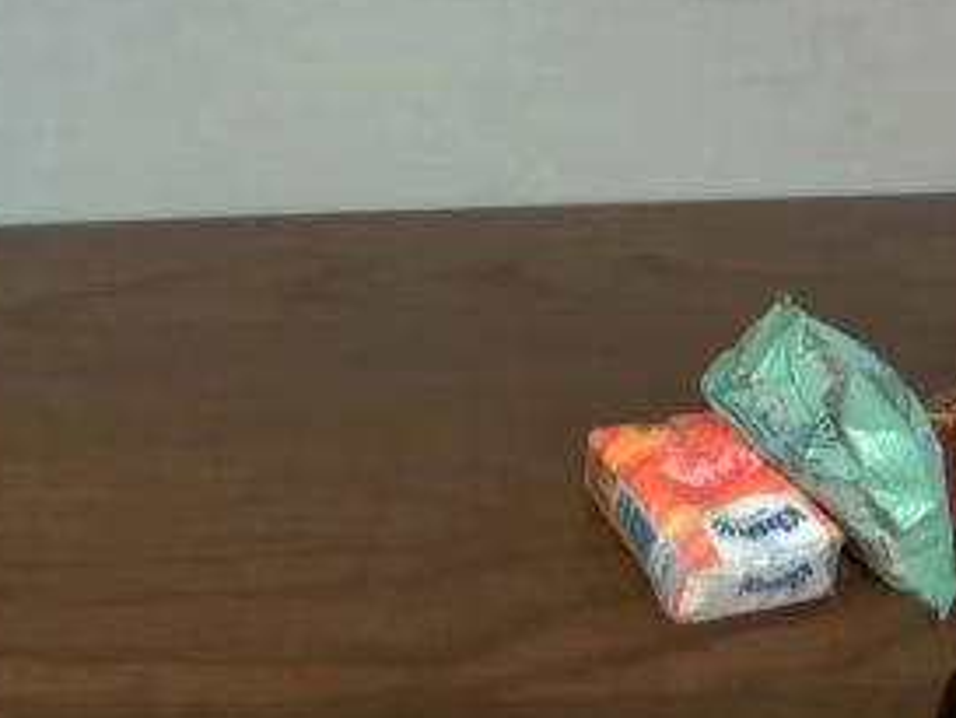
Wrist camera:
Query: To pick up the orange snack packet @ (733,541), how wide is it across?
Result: 5.9 centimeters.
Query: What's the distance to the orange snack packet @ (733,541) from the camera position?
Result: 34.1 centimeters.
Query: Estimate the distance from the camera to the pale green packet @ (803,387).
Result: 37.7 centimeters.
